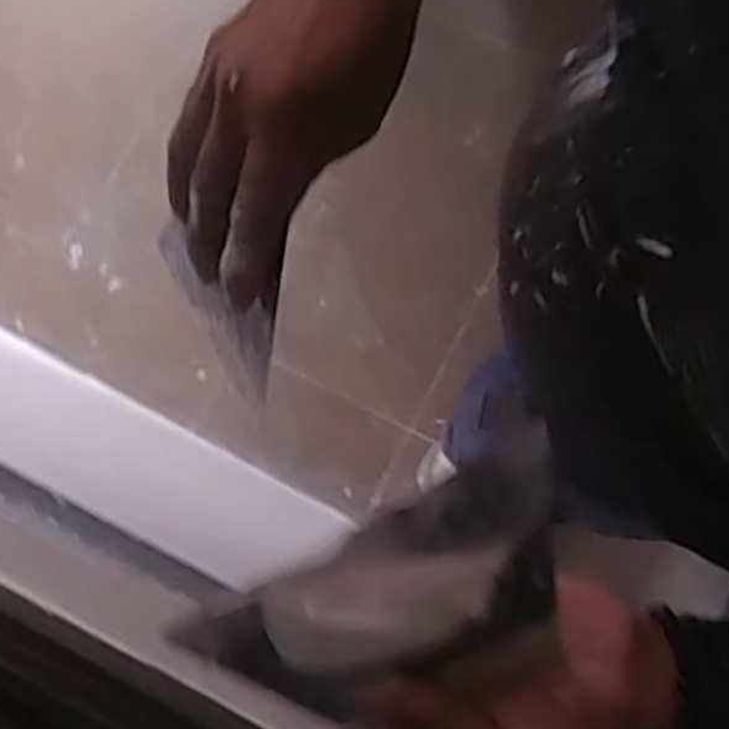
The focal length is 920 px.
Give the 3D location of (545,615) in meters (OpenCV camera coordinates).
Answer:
(0.067, 0.093, 0.338)

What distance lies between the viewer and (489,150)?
1.458 m

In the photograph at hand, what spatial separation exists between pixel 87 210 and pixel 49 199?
7.2cm

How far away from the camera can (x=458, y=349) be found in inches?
60.56

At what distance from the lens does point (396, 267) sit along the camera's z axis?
1499 mm

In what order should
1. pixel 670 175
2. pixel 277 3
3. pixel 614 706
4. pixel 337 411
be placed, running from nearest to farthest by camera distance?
pixel 670 175
pixel 614 706
pixel 277 3
pixel 337 411

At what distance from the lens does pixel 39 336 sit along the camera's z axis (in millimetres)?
1496

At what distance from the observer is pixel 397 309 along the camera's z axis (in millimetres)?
1512

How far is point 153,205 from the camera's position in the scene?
1574mm

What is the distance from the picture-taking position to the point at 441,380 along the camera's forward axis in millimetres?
1529

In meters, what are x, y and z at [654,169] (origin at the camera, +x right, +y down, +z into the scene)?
(0.097, -0.065, 0.309)

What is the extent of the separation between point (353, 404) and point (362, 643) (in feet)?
3.862

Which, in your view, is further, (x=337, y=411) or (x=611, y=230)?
(x=337, y=411)

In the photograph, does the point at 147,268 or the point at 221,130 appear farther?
the point at 147,268

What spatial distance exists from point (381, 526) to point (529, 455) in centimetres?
5.5

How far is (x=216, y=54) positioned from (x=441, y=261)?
3.764 ft

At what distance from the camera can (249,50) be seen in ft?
1.214

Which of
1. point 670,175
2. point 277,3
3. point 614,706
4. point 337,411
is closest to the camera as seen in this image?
point 670,175

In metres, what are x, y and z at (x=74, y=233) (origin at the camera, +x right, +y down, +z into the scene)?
(-0.482, -0.217, 1.550)

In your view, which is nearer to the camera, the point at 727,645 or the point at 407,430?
the point at 727,645

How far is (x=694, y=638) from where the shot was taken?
36.5 centimetres

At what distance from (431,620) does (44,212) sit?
4.630 ft

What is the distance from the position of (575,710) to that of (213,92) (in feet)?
0.906
